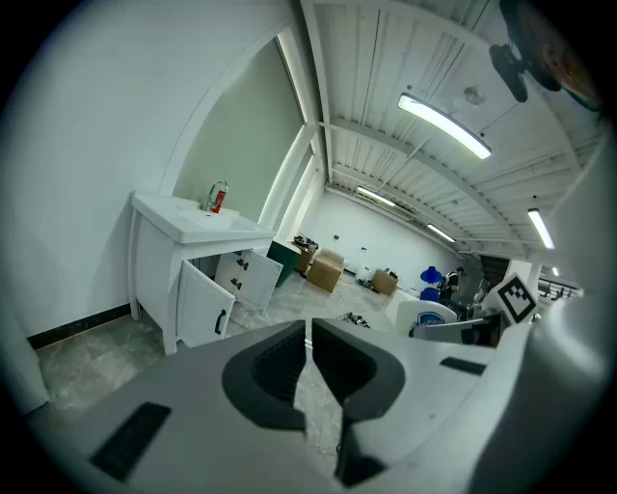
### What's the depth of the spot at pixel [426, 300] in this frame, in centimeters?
17.4 centimeters

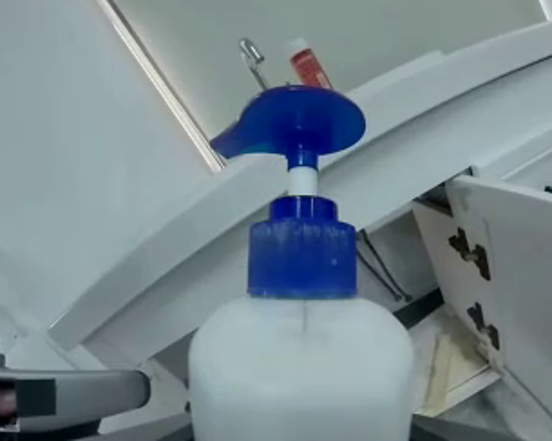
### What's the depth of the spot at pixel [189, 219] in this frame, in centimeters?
30.7 centimeters

